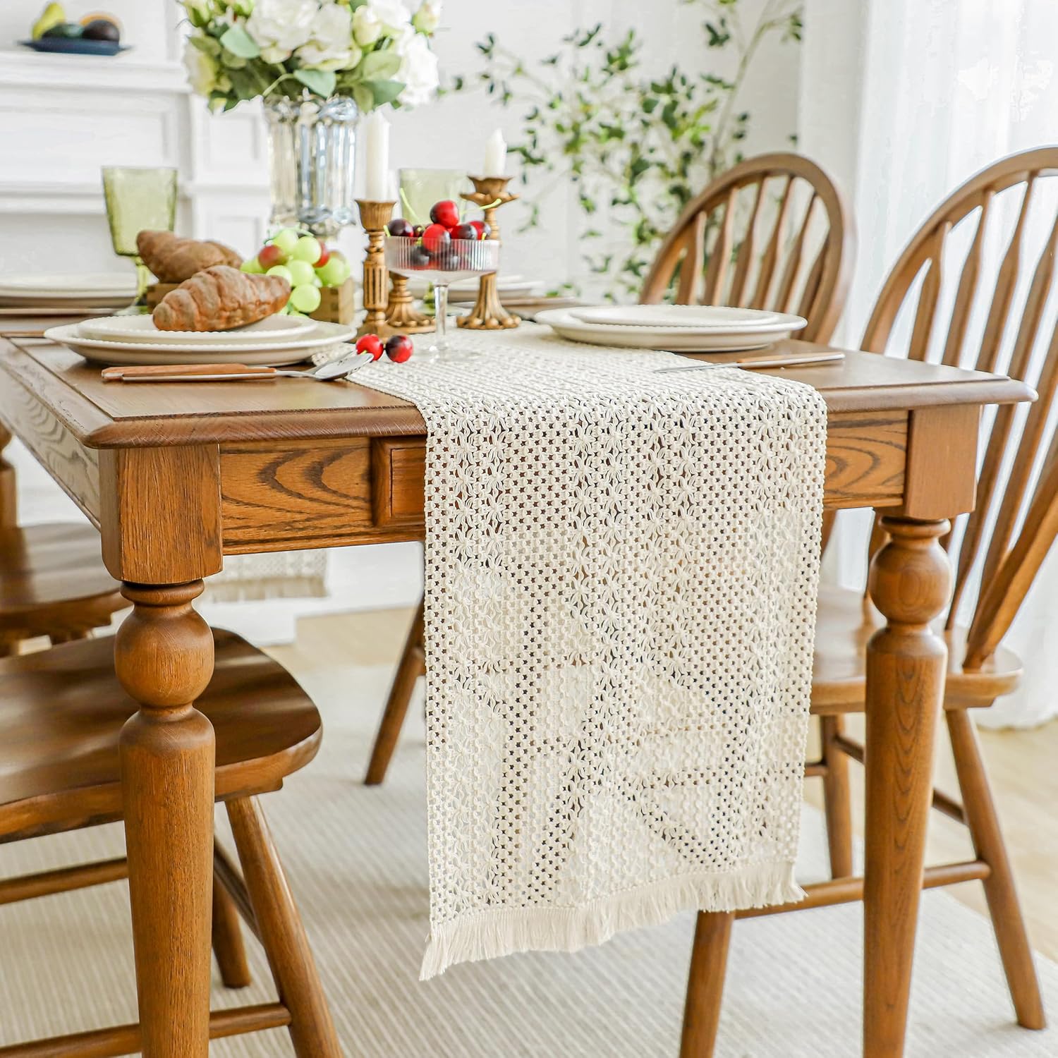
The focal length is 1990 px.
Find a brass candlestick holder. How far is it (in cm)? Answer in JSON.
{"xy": [488, 283], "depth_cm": 203.6}
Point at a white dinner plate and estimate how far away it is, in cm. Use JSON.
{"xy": [203, 350], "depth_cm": 166.6}
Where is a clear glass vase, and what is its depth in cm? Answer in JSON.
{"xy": [312, 162], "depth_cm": 213.2}
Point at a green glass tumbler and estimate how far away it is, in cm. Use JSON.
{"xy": [139, 214], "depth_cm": 212.6}
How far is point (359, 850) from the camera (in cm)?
243.8
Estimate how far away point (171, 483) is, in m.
1.496
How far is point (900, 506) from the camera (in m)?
1.718
